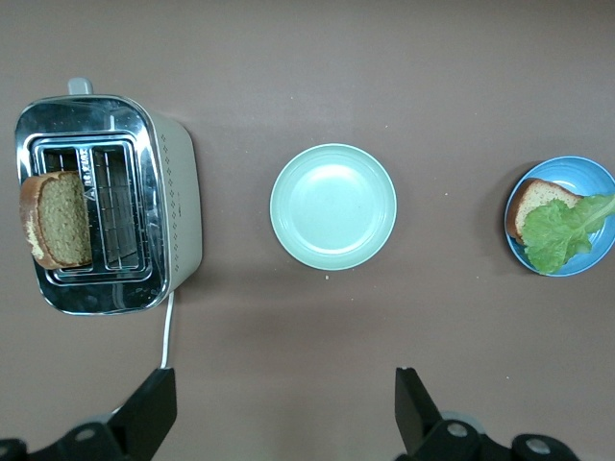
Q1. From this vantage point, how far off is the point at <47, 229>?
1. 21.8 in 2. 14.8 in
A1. 2.

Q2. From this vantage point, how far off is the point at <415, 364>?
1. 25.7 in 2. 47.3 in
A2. 1.

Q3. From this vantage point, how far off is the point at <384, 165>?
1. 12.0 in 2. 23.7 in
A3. 2.

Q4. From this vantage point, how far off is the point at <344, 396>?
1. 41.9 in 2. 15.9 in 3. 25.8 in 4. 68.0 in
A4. 3.

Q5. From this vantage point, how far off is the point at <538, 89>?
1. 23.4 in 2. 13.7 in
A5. 1.

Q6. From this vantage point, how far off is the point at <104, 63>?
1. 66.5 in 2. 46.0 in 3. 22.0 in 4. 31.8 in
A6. 3.

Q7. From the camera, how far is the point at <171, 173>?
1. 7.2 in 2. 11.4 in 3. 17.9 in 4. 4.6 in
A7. 3.

